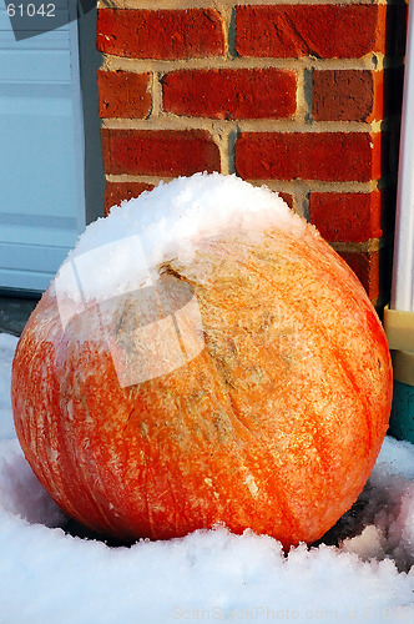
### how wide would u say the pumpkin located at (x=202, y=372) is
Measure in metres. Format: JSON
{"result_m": 0.42}

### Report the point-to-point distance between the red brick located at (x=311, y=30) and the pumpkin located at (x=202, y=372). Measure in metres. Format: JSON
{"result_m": 0.54}

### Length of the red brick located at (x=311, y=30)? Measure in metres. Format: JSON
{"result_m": 0.20}

